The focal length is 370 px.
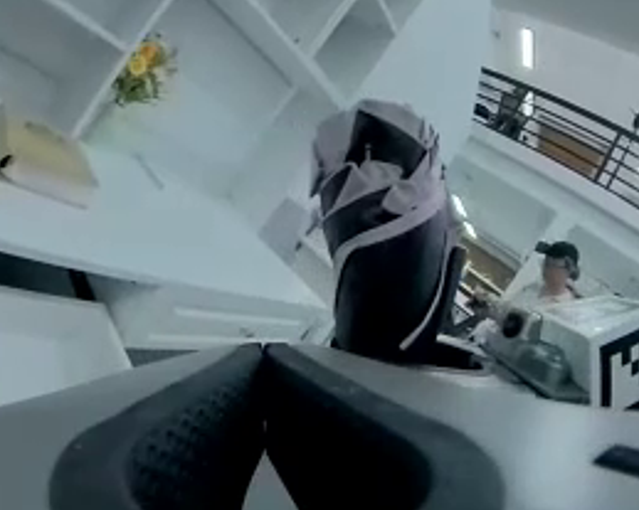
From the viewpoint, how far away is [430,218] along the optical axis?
0.705 feet

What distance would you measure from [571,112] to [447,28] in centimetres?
378.8

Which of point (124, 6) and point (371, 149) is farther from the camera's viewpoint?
point (124, 6)

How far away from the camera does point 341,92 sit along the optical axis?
1252mm

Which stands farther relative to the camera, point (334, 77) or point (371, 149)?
point (334, 77)

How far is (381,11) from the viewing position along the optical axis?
42.94 inches

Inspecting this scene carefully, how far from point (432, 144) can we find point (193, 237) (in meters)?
0.744

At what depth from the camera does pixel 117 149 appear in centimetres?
94.9

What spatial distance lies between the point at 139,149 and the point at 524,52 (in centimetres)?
557.2

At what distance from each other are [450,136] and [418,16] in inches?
66.04

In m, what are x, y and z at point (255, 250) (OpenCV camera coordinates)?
(-0.196, -0.012, 1.146)

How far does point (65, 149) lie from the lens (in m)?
0.562

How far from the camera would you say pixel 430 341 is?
0.234 metres

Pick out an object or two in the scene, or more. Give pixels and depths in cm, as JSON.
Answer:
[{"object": "umbrella", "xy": [386, 245], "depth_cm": 21.1}]

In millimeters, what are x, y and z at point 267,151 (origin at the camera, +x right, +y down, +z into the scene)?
(-196, -396, 1380)

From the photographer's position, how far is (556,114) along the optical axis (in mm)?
4475

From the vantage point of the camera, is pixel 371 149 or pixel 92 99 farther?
pixel 92 99

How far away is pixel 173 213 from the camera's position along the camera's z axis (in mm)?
894
